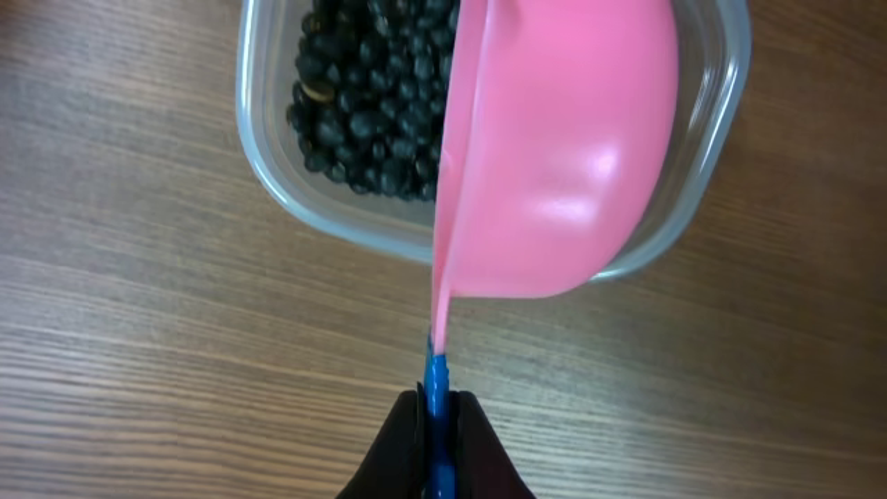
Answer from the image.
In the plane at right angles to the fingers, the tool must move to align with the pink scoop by twenty-two millimetres to the right and sixty-one millimetres up.
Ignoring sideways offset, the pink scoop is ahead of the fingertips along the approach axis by fourteen millimetres.
